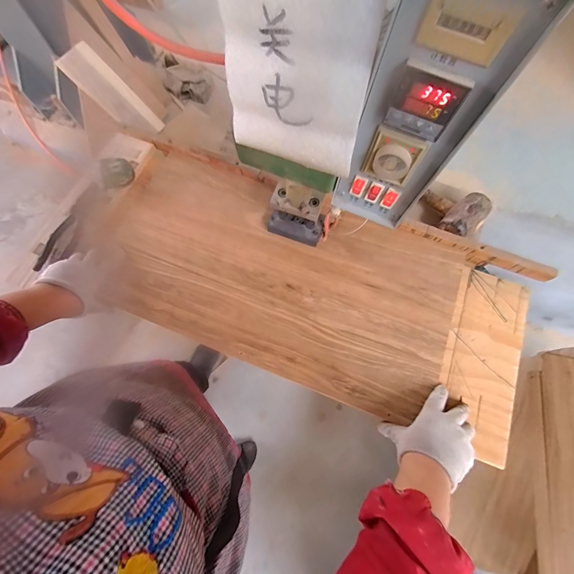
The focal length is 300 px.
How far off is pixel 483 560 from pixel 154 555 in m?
0.892

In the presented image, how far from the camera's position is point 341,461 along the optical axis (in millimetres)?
1156

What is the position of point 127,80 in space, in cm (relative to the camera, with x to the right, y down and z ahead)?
(-63.1, -81.8, 117.6)

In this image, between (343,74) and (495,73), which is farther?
(343,74)

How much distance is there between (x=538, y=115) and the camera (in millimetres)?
1216

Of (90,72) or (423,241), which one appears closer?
(423,241)

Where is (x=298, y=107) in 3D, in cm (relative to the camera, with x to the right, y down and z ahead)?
(1.0, -15.2, 25.2)

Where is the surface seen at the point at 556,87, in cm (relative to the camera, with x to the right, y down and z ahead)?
(104.9, -77.9, 115.7)

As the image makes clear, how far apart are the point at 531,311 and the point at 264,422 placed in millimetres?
1197

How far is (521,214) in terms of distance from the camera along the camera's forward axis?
116.9 cm

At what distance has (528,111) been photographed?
4.027ft

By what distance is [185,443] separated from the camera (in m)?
0.378

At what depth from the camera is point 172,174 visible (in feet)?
2.015

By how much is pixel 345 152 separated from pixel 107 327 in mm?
1390

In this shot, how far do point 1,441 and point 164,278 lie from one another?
0.347m

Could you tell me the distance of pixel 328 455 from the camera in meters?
1.176

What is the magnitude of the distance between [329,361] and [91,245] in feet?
1.569

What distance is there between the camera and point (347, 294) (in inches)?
20.96

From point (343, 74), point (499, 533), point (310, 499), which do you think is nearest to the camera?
point (343, 74)

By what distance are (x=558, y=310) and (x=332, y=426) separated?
1014mm

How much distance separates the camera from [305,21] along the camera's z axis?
20.3 centimetres

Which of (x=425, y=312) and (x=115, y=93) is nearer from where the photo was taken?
(x=425, y=312)

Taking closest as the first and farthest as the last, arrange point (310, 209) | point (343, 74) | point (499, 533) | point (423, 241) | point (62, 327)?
point (343, 74) < point (310, 209) < point (423, 241) < point (499, 533) < point (62, 327)
